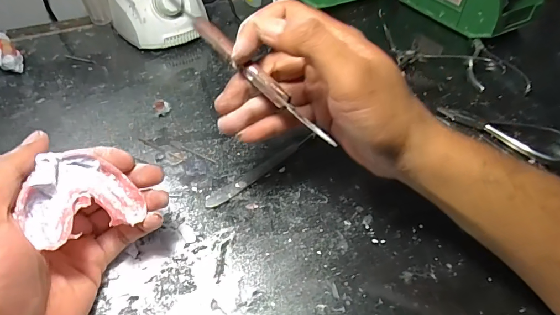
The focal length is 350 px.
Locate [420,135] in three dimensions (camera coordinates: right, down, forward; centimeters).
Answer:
(8.1, -1.3, 20.4)

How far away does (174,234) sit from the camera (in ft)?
0.885

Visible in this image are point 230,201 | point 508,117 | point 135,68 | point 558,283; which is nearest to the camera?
point 558,283

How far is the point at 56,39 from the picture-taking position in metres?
0.478

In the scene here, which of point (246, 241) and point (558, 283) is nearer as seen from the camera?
point (558, 283)

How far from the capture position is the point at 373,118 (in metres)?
0.193

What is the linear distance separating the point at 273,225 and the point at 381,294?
9.2 centimetres

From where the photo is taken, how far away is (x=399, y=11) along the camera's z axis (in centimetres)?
58.5

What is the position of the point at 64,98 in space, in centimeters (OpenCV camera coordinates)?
(-23.7, -6.5, 38.7)

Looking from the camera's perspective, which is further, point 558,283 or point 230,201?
point 230,201

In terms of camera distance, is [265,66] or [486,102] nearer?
[265,66]

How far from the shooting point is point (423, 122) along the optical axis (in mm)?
204

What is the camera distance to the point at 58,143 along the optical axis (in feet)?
1.105

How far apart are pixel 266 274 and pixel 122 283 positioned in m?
0.099

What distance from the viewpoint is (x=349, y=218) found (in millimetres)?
285

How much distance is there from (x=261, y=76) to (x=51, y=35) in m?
0.413

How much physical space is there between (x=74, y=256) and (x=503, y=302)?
28.5cm

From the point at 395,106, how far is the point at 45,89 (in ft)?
1.275

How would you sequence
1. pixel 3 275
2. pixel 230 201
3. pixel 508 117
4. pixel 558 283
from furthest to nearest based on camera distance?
pixel 508 117
pixel 230 201
pixel 558 283
pixel 3 275

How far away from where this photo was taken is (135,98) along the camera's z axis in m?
0.391

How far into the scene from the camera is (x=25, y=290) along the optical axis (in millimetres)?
173

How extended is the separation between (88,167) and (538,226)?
0.266 meters

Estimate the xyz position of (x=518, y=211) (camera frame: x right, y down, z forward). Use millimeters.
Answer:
(131, 30, 195)
